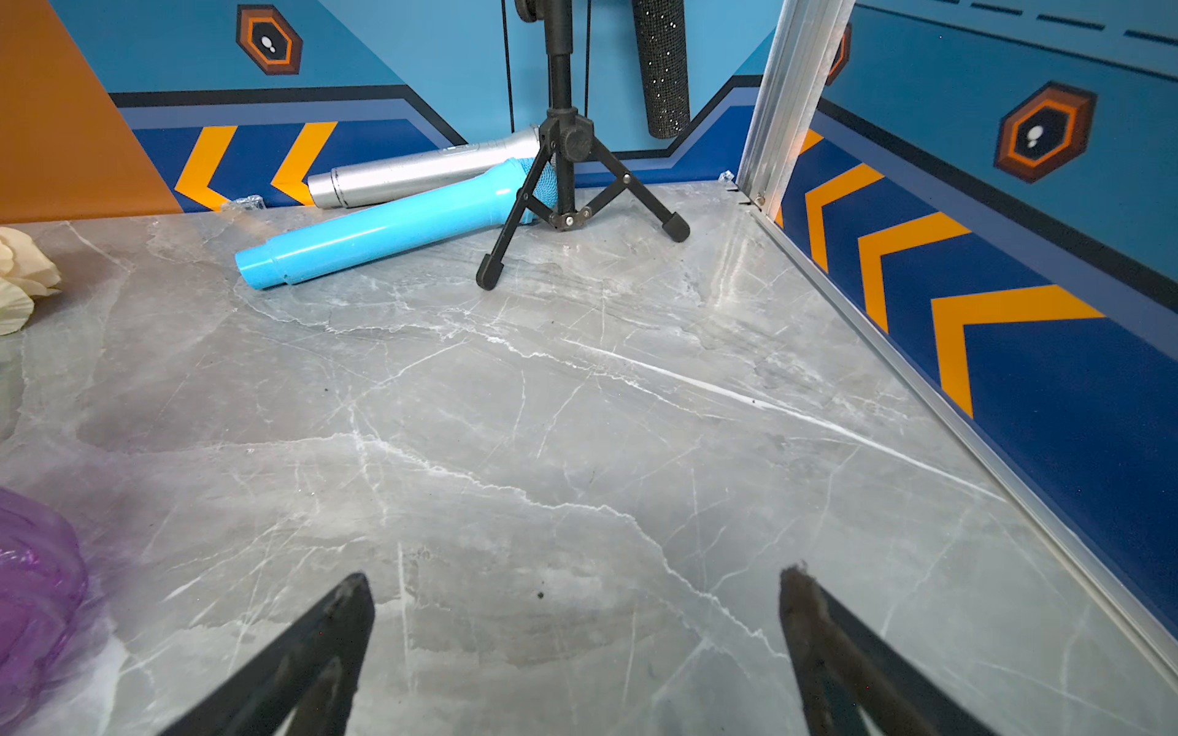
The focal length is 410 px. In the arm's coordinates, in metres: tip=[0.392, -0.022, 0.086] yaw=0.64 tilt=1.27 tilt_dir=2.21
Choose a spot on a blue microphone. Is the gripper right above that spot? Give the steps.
Blue microphone: at (382, 232)
Going straight down, the gripper lands at: (574, 674)
Gap right in the picture ≈ -0.146 m
Gap up in the picture ≈ 0.246 m
Picture right, in the arm's axes = (cos(yaw), sin(yaw)) = (cos(0.64), sin(0.64)) = (0.802, 0.597)
Picture up, in the arm's axes = (-sin(yaw), cos(yaw)) = (-0.597, 0.802)
Move = gap right × picture right + gap up × picture up = -0.146 × (0.802, 0.597) + 0.246 × (-0.597, 0.802) = (-0.264, 0.110) m
New position = tip + move = (0.392, -0.022) + (-0.264, 0.110) = (0.128, 0.088) m
Length of the move = √((-0.264)² + 0.110²) = 0.286 m
Lined up (within 0.02 m)? 0.286 ≥ 0.02, so no
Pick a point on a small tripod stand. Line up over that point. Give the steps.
Small tripod stand: at (560, 191)
Going straight down, the gripper lands at: (574, 674)
Gap right in the picture ≈ -0.017 m
Gap up in the picture ≈ 0.296 m
Picture right, in the arm's axes = (cos(yaw), sin(yaw)) = (cos(0.64), sin(0.64)) = (0.802, 0.597)
Picture up, in the arm's axes = (-sin(yaw), cos(yaw)) = (-0.597, 0.802)
Move = gap right × picture right + gap up × picture up = -0.017 × (0.802, 0.597) + 0.296 × (-0.597, 0.802) = (-0.190, 0.227) m
New position = tip + move = (0.392, -0.022) + (-0.190, 0.227) = (0.202, 0.205) m
Length of the move = √((-0.190)² + 0.227²) = 0.296 m
Lined up before the move (within 0.02 m)? 0.296 ≥ 0.02, so no
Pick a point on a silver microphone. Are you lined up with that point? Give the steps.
Silver microphone: at (421, 172)
Going straight down, the gripper lands at: (574, 674)
Gap right in the picture ≈ -0.146 m
Gap up in the picture ≈ 0.345 m
Picture right, in the arm's axes = (cos(yaw), sin(yaw)) = (cos(0.64), sin(0.64)) = (0.802, 0.597)
Picture up, in the arm's axes = (-sin(yaw), cos(yaw)) = (-0.597, 0.802)
Move = gap right × picture right + gap up × picture up = -0.146 × (0.802, 0.597) + 0.345 × (-0.597, 0.802) = (-0.323, 0.190) m
New position = tip + move = (0.392, -0.022) + (-0.323, 0.190) = (0.069, 0.168) m
Length of the move = √((-0.323)² + 0.190²) = 0.375 m
Lined up (within 0.02 m)? 0.375 ≥ 0.02, so no
